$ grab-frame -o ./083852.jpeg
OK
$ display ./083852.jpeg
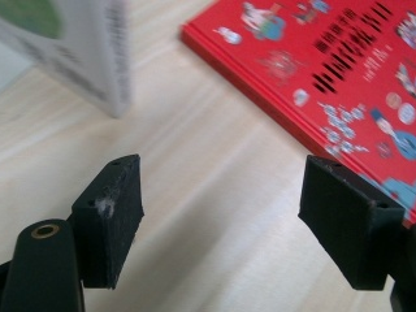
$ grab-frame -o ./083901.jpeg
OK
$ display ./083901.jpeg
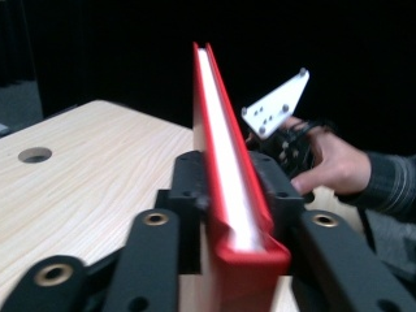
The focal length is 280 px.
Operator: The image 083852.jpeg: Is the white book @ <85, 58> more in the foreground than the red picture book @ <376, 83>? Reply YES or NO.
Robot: YES.
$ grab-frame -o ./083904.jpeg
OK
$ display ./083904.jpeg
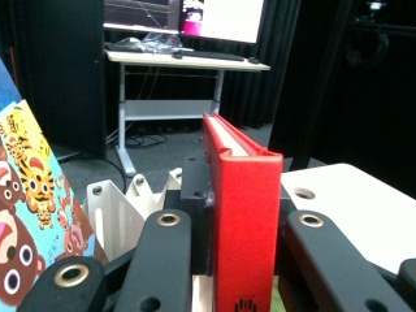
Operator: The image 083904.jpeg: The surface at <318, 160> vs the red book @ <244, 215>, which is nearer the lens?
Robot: Of the surface at <318, 160> and the red book @ <244, 215>, the shallower in depth is the red book @ <244, 215>.
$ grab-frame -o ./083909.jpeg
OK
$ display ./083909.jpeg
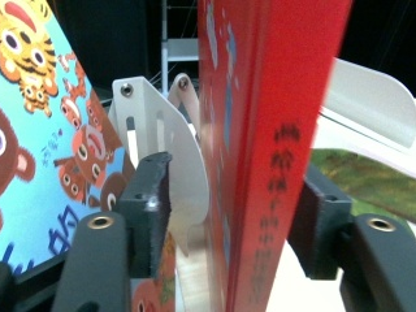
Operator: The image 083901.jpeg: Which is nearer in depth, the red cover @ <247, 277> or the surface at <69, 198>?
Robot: Of the red cover @ <247, 277> and the surface at <69, 198>, the camera is closer to the red cover @ <247, 277>.
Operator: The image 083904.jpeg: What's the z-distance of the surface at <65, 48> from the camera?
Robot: The surface at <65, 48> lies at roughly 1.586m from the camera.
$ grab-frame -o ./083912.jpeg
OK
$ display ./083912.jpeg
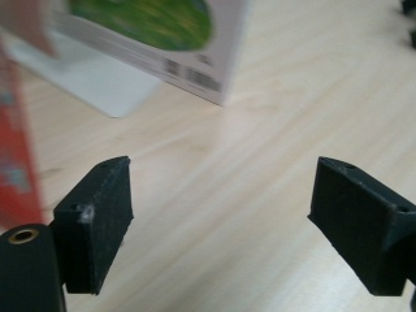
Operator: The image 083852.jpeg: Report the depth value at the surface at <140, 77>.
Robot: The surface at <140, 77> is at a depth of 0.169m.
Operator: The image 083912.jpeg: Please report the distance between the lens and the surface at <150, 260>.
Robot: Seen from the camera, the surface at <150, 260> lies at a depth of 0.164m.
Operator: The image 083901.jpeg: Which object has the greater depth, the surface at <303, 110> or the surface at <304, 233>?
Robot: Given the surface at <303, 110> and the surface at <304, 233>, the farther one from the lens is the surface at <303, 110>.
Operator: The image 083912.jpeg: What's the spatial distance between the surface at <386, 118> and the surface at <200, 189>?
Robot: The surface at <386, 118> and the surface at <200, 189> are 0.191m apart.
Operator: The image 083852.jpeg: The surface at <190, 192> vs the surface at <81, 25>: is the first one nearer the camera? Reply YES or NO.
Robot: NO.
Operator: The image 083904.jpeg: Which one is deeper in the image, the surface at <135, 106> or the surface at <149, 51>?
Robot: As for the surface at <149, 51> and the surface at <135, 106>, the farther away is the surface at <135, 106>.
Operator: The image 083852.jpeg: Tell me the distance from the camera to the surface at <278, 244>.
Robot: The depth at the surface at <278, 244> is 0.154m.
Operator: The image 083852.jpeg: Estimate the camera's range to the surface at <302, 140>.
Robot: From where the picture was taken, the surface at <302, 140> is about 0.176m away.
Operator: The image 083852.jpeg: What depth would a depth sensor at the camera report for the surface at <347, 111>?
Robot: Seen from the camera, the surface at <347, 111> lies at a depth of 0.181m.
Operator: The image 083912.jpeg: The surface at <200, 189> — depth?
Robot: Looking through the camera, the surface at <200, 189> is about 0.195m away.
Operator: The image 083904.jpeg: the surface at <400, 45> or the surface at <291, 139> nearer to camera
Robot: Between the surface at <400, 45> and the surface at <291, 139>, the one that comes first in depth is the surface at <400, 45>.
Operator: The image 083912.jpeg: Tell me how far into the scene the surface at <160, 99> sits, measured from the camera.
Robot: The camera sees the surface at <160, 99> at a depth of 0.239m.
